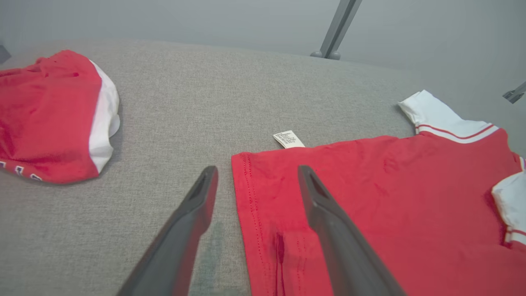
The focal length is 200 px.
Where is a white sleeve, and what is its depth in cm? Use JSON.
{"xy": [435, 119], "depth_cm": 29.4}
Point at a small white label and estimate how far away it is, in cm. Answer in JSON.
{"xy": [287, 139], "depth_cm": 22.3}
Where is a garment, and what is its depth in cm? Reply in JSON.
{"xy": [59, 97], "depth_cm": 17.2}
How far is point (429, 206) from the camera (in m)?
0.207
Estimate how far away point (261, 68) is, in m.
0.309
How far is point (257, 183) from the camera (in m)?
0.186
